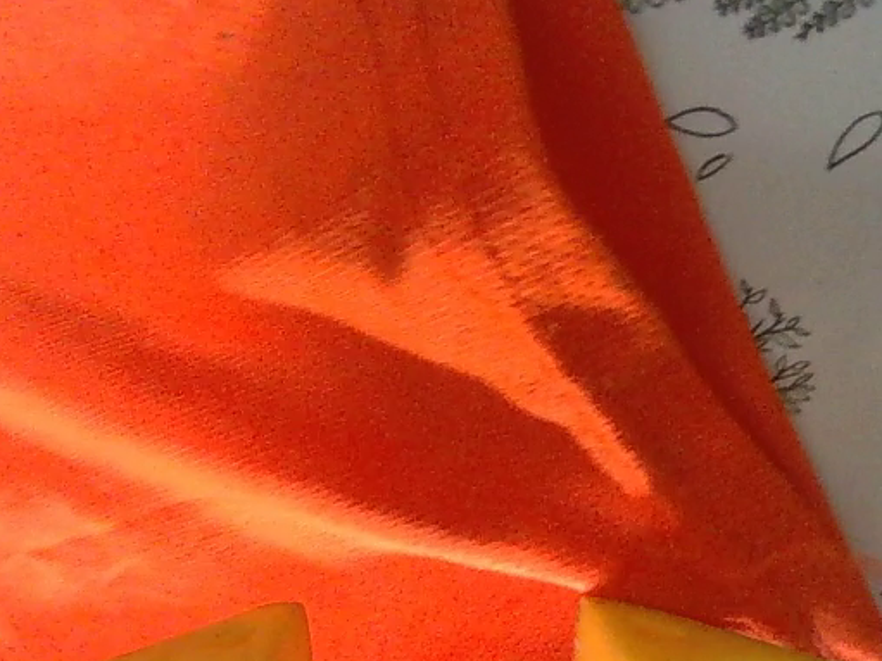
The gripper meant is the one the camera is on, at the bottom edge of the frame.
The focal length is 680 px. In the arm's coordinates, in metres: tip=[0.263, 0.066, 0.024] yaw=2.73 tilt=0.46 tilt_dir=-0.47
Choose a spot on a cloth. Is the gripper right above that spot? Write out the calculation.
Cloth: at (304, 285)
Where the gripper would land: (480, 574)
Offset right in the image ~ -0.028 m
Offset up in the image ~ 0.044 m
Image right, in the arm's axes = (cos(yaw), sin(yaw)) = (cos(2.73), sin(2.73)) = (-0.916, 0.400)
Image up, in the arm's axes = (-sin(yaw), cos(yaw)) = (-0.400, -0.916)
Move = offset right * image right + offset up * image up = -0.028 * (-0.916, 0.400) + 0.044 * (-0.400, -0.916) = (0.008, -0.052) m
Goal = tip + move = (0.263, 0.066) + (0.008, -0.052) = (0.271, 0.014) m
Distance to move = sqrt(0.008**2 + (-0.052)**2) = 0.053 m
Lined up (within 0.02 m)? 0.053 >= 0.02, so no
